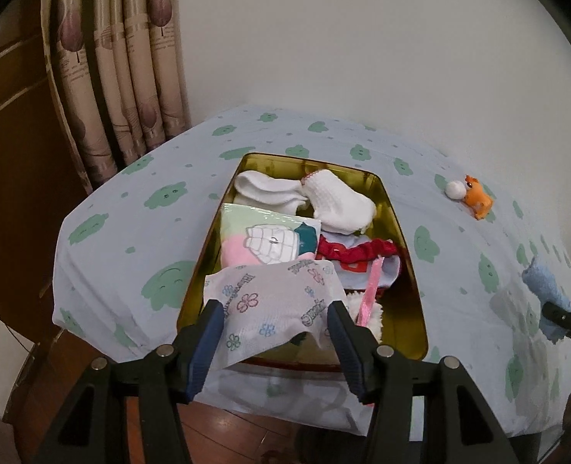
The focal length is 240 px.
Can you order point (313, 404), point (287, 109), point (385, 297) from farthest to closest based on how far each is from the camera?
point (287, 109)
point (385, 297)
point (313, 404)

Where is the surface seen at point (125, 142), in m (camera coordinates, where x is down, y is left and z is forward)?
(-0.281, 0.483, 0.561)

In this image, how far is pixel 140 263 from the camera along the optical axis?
211mm

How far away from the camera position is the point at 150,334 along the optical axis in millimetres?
171

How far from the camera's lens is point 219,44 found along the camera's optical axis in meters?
0.506

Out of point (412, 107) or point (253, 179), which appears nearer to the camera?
point (253, 179)

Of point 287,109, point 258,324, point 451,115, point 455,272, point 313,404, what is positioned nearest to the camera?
point 258,324

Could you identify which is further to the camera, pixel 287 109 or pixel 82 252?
pixel 287 109

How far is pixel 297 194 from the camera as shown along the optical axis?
250 mm

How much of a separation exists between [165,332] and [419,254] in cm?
29.4

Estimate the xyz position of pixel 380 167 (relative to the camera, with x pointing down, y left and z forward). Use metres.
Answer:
(-0.121, -0.178, 0.406)

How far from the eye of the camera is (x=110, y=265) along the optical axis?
0.673ft

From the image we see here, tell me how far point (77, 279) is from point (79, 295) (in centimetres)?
2.0

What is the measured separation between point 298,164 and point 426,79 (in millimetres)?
432

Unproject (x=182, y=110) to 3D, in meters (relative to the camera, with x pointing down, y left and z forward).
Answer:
(-0.450, 0.369, 0.722)

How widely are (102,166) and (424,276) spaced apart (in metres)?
0.784

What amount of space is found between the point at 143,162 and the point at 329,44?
0.492m

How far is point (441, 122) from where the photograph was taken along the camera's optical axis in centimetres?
44.6

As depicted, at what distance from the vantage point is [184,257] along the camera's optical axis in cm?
22.1

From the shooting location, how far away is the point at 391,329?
178 mm

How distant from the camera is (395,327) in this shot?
0.574 feet

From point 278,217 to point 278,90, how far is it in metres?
0.517

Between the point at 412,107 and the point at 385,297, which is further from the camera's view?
the point at 412,107
